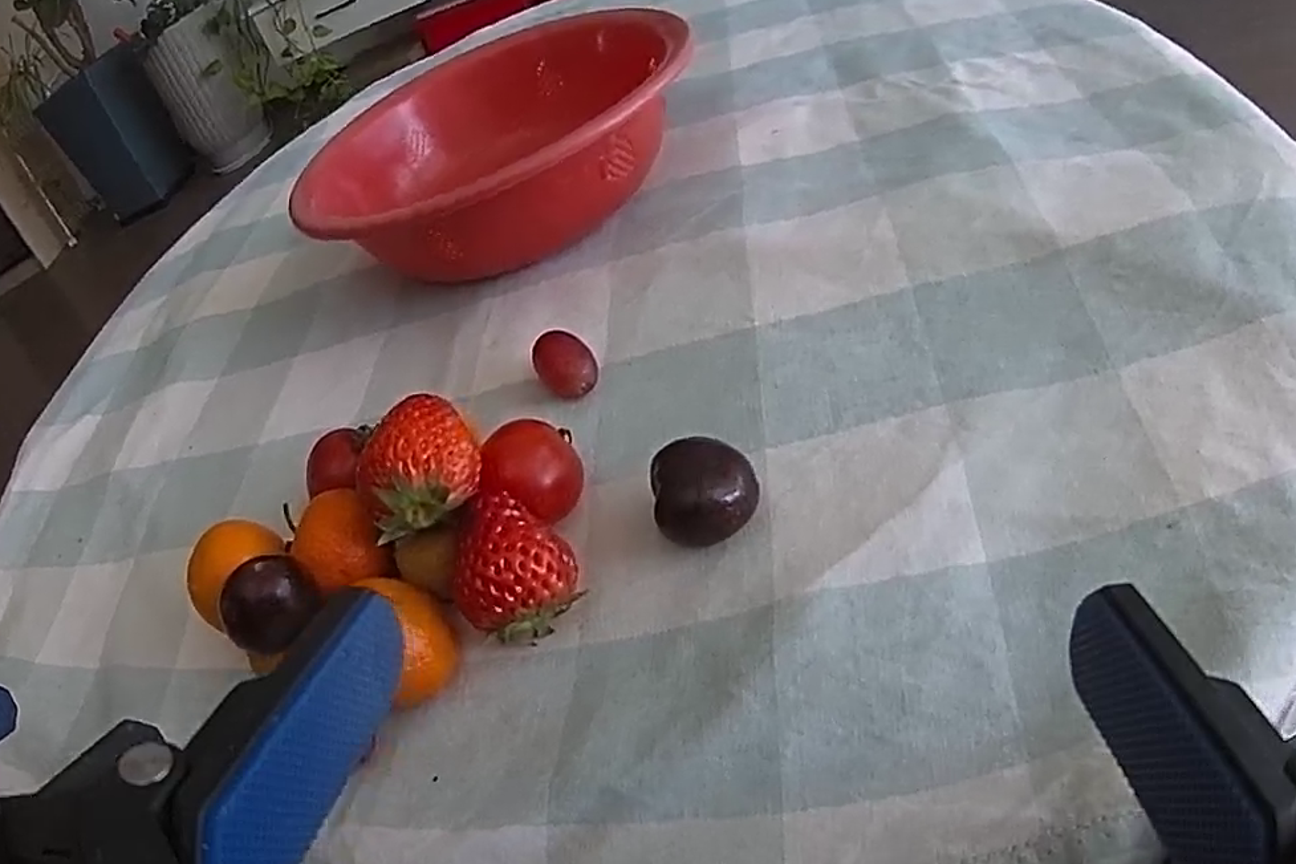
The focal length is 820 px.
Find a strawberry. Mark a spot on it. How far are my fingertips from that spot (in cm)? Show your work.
Where the fingertips would meet: pixel (739, 586), depth ≈ 12.9 cm
Strawberry: pixel (514, 579), depth ≈ 18.8 cm
Forward = object depth − fingertip depth = 18.8 − 12.9 = 5.9 cm
Right of the fingertips ≈ -5.4 cm
Down from the fingertips ≈ 1.6 cm
Distance = √(forward² + right² + down²) = √(5.9² + (-5.4)² + 1.6²) = 8.2 cm
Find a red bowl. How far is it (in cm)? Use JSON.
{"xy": [543, 106], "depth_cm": 41.8}
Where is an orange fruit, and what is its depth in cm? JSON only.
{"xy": [226, 543], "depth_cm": 21.2}
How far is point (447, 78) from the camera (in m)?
0.406
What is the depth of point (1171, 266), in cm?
23.8
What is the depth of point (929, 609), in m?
0.183
